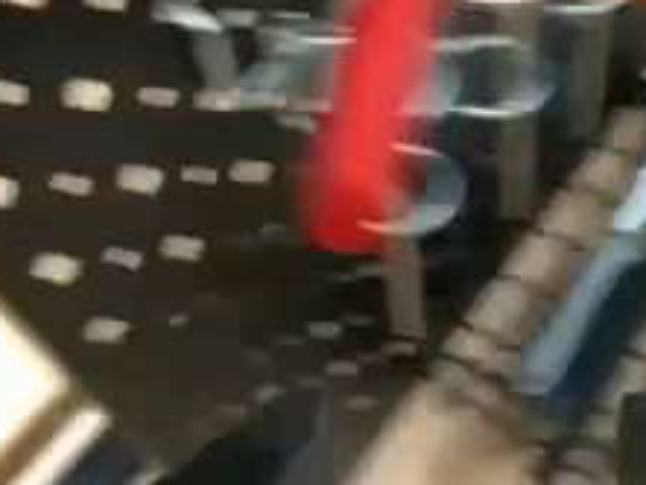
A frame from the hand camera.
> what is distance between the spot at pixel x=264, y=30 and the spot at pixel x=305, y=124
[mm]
Somewhere around 32 mm.
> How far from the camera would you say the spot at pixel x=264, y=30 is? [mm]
Its depth is about 204 mm.
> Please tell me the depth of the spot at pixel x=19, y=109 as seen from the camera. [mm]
165 mm or so.
